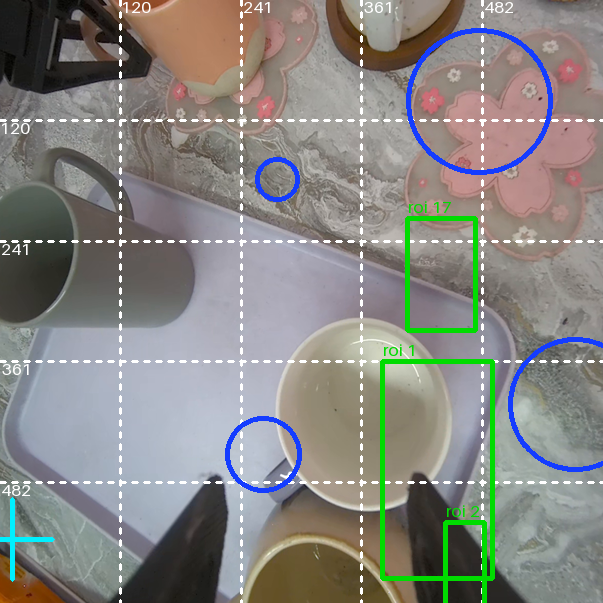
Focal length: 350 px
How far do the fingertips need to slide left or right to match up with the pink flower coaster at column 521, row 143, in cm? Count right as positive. +15.0
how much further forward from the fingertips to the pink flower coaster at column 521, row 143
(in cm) 20.1
